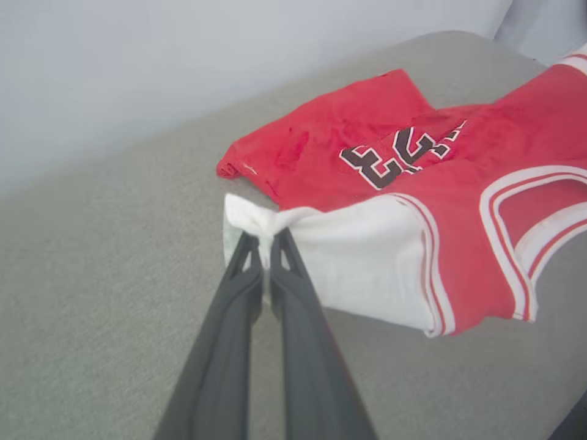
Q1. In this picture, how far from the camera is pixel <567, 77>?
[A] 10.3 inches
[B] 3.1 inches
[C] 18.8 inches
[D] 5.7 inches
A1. [A]

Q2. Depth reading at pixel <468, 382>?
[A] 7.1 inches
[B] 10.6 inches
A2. [B]

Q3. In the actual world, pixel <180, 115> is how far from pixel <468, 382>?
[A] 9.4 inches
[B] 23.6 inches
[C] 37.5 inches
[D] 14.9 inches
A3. [B]

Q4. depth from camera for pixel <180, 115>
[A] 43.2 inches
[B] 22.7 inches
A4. [B]

